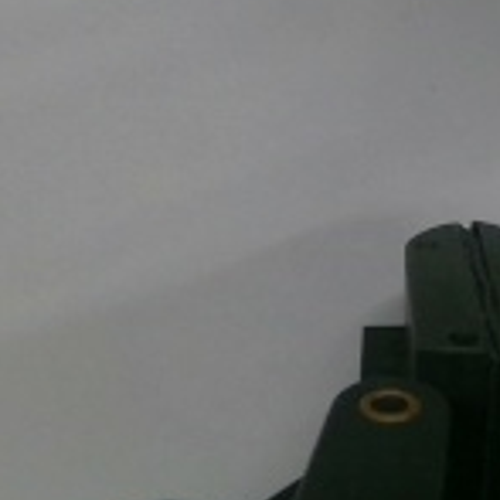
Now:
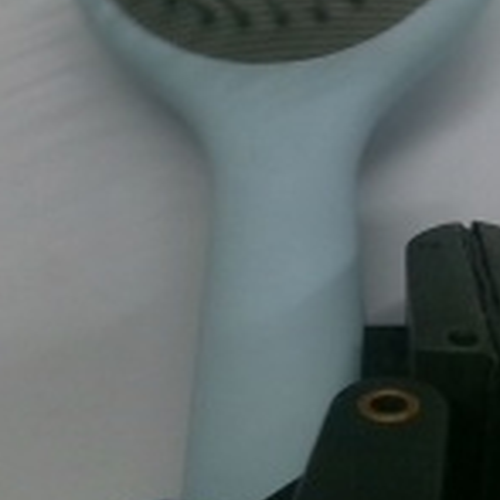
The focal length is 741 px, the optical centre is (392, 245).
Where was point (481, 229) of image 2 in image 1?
on the gripper
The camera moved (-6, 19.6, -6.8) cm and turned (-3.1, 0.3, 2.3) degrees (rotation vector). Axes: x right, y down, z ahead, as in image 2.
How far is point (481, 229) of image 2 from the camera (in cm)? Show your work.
In image 1: it moves with the camera, so can't triangulate
Depth ≈ 10.4 cm
